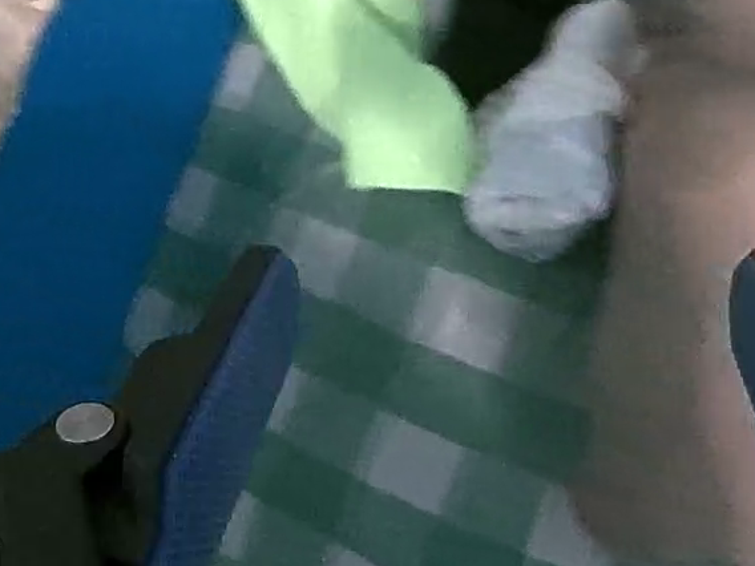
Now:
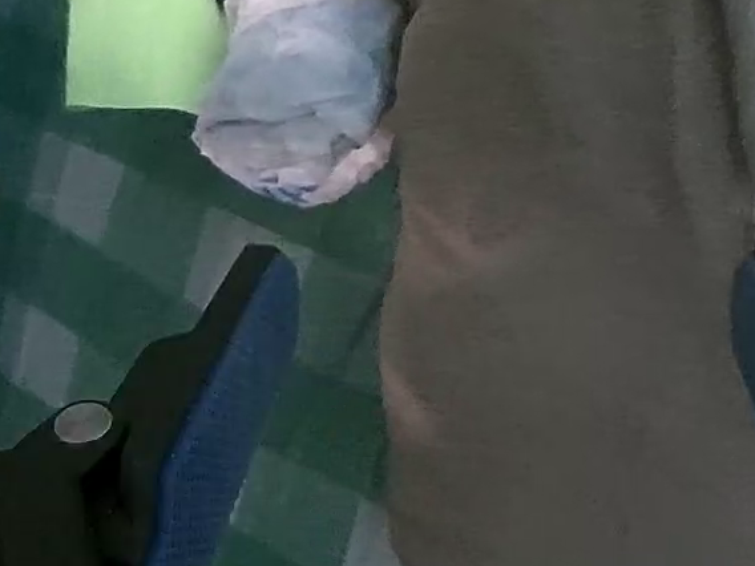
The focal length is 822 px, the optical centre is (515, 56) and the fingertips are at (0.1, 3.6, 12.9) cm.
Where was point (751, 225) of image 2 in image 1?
out of view
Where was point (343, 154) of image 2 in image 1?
[583, 222]
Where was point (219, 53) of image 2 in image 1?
[478, 151]
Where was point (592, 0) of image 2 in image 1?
[750, 128]
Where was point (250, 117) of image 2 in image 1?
[527, 196]
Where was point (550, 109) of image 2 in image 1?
[723, 195]
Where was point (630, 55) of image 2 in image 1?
out of view
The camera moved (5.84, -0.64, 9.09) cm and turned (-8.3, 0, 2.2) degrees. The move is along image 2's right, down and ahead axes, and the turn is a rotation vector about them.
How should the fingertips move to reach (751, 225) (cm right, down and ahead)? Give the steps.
Same point in image 1: out of view, so can't triangulate
Depth ≈ 15.7 cm
Right of the camera ≈ 4.7 cm
Down from the camera ≈ 3.4 cm
Offset = (right, down, depth) - fingertips = (4.7, 3.4, 15.7) - (0.1, 3.6, 12.9) = (4.6, -0.2, 2.8) cm
Would closing now pinch that exact spot? no
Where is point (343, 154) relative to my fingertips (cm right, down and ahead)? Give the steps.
Same point in image 1: (583, 222)
Lens distortion: small
With the camera's turn undone = (583, 222) rotated by (8.3, 0, -2.2) degrees = (586, 98)
Disparity in x = 586 - 343 = 243 px
Pixels from centre = 586 - 515 = 71 px
Depth = (focal length · move right - pixels from centre · move ahead) / disparity = (822 · 5.84 - 71 · 9.09) / 243 = (4800.48 - 645.39) / 243 = 4155.09 / 243 = 17.1 cm
Right of the camera = (x - centre x) · depth / focal length = (343 - 515) · 17.1 / 822 = -3.6 cm
Down from the camera = (y - centre y) · depth / focal length = (154 - 56) · 17.1 / 822 = 2.0 cm
Offset = (right, down, depth) - fingertips = (-3.6, 2.0, 17.1) - (0.1, 3.6, 12.9) = (-3.7, -1.6, 4.2) cm
Would closing now pinch that exact spot? no
